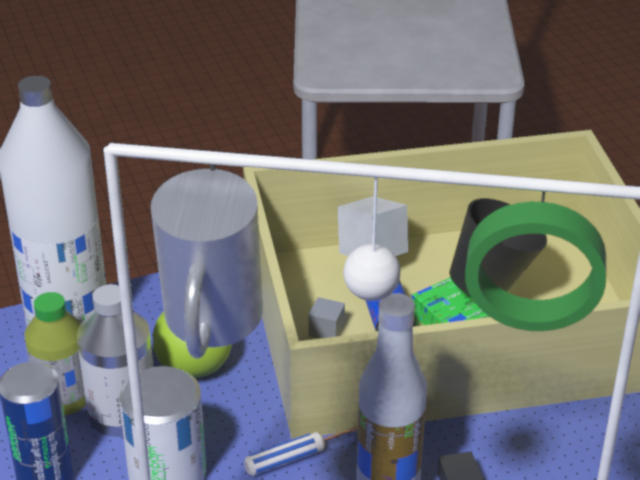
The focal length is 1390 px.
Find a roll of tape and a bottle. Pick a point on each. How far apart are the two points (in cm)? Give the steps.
Roll of tape: at (533, 309), depth ~ 95.7 cm
Bottle: at (51, 203), depth ~ 133.4 cm
Difference in the image plane ~ 41.2 cm
Depth difference = 133.4 - 95.7 = 37.7 cm
Total distance = sqrt(difference in the image plane**2 + depth difference**2) = sqrt(41.2**2 + 37.7**2) = 55.8 cm
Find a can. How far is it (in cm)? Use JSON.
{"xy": [166, 425], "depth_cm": 124.3}
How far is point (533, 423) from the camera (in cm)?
139.0
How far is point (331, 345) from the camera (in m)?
1.304
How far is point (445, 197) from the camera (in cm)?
159.6
